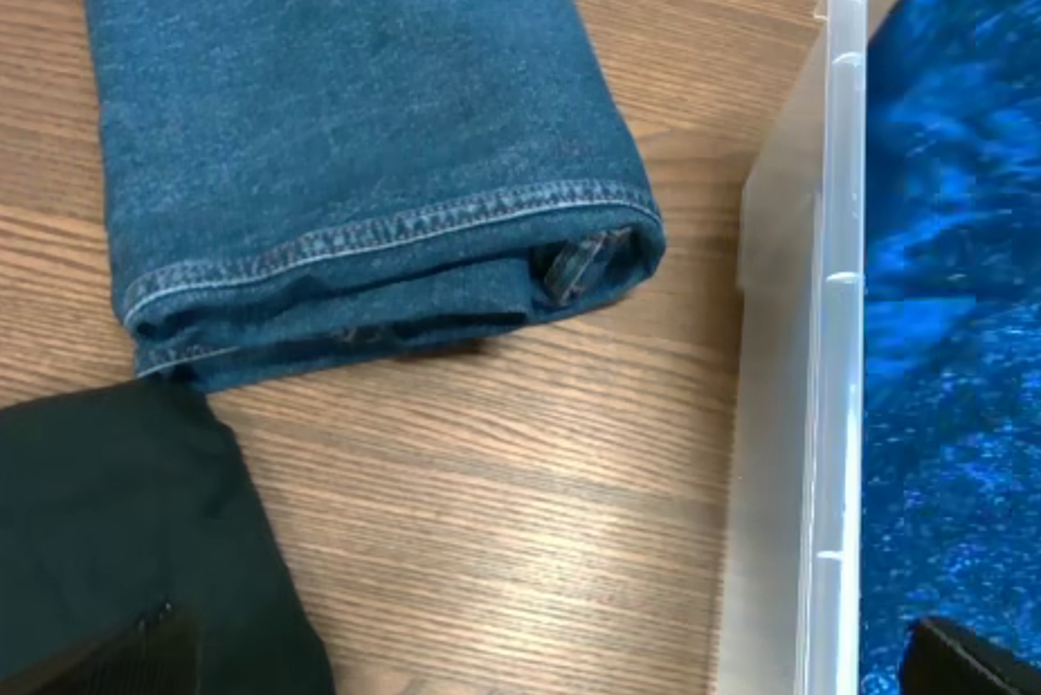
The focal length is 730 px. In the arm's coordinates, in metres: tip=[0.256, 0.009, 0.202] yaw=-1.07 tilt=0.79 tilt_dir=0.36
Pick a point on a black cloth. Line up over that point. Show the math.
Black cloth: at (120, 565)
Spot straight below the gripper: (471, 631)
Error right in the picture ≈ -0.125 m
Error up in the picture ≈ 0.020 m
Picture right, in the arm's axes = (cos(yaw), sin(yaw)) = (cos(-1.07), sin(-1.07)) = (0.480, -0.877)
Picture up, in the arm's axes = (-sin(yaw), cos(yaw)) = (0.877, 0.480)
Move = error right · picture right + error up · picture up = -0.125 · (0.480, -0.877) + 0.020 · (0.877, 0.480) = (-0.042, 0.119) m
Target = tip + move = (0.256, 0.009) + (-0.042, 0.119) = (0.214, 0.128) m
Distance to move = √((-0.042)² + 0.119²) = 0.126 m
Already lined up (within 0.02 m)? 0.126 ≥ 0.02, so no
